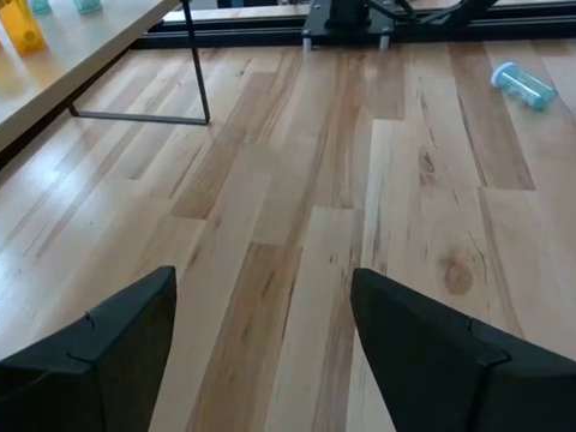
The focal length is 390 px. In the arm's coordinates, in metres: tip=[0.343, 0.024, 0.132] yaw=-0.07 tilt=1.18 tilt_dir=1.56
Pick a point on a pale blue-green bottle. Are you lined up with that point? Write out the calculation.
Pale blue-green bottle: at (513, 79)
Where the gripper would land, going straight down: below the picture
Gap right in the picture: about 0.268 m
Gap up in the picture: about 0.335 m
Picture right, in the arm's axes = (cos(yaw), sin(yaw)) = (cos(-0.07), sin(-0.07)) = (0.998, -0.070)
Picture up, in the arm's axes = (-sin(yaw), cos(yaw)) = (0.070, 0.998)
Move = gap right * picture right + gap up * picture up = 0.268 * (0.998, -0.070) + 0.335 * (0.070, 0.998) = (0.291, 0.316) m
Target = tip + move = (0.343, 0.024) + (0.291, 0.316) = (0.634, 0.340) m
Distance to move = sqrt(0.291^2 + 0.316^2) = 0.430 m
Lined up (within 0.02 m)? 0.430 >= 0.02, so no
